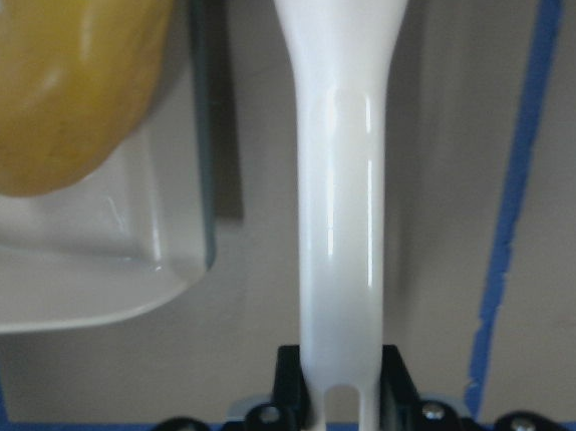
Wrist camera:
which one is more distant the surface at (531, 346) or the surface at (343, 171) The surface at (531, 346)
How far from the camera would you say the surface at (314, 201) is? 13.5 centimeters
The surface at (512, 57) vs the surface at (465, 249): is the first one farther from the camera? (yes/no) No
